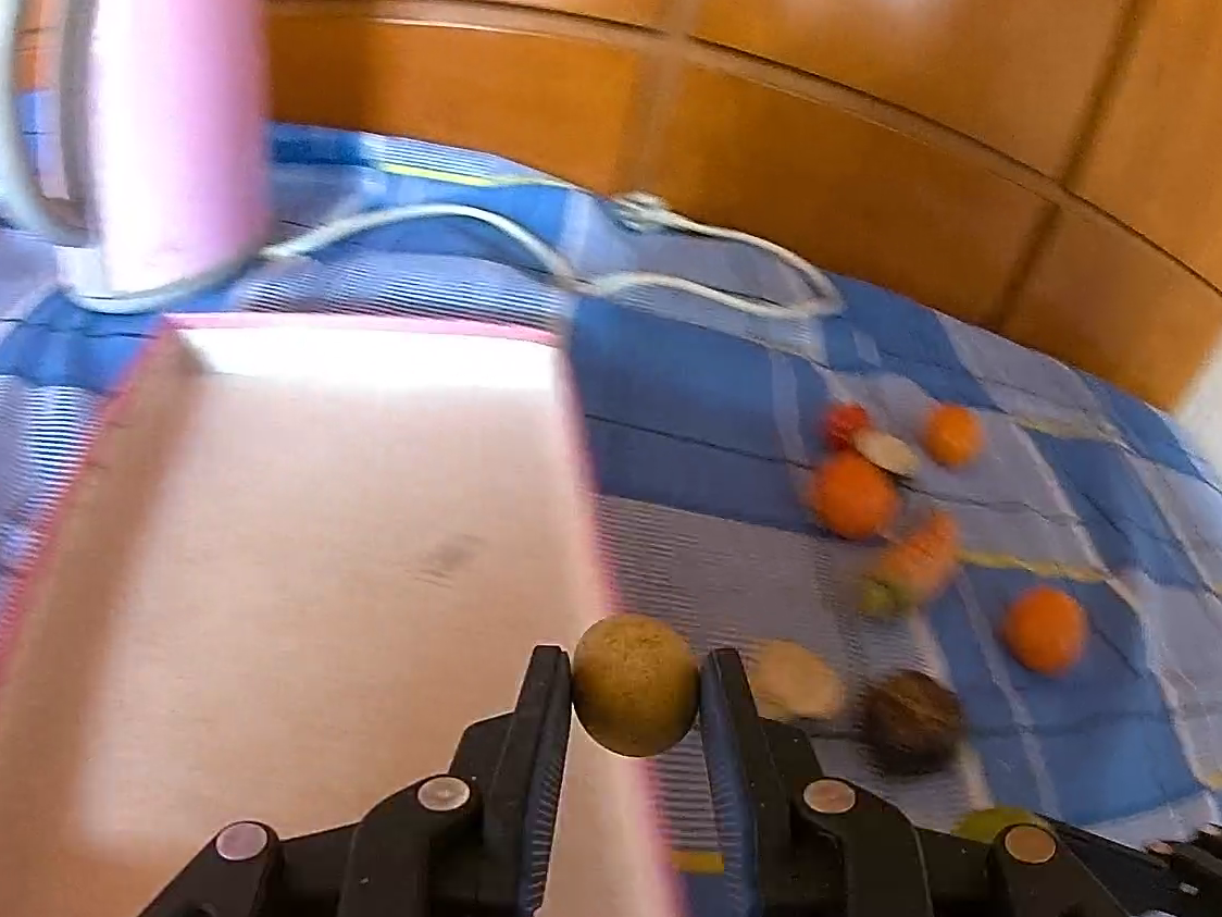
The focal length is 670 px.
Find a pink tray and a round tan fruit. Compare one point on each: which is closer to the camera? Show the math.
Pink tray: pixel (290, 560), depth ~ 20.7 cm
Round tan fruit: pixel (635, 688), depth ~ 11.2 cm
Depths: 11.2 < 20.7
Closer to the camera: round tan fruit
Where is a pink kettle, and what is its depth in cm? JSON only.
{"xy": [138, 93], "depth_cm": 21.3}
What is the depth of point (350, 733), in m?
0.171
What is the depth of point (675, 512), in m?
0.281
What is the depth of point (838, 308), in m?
0.449
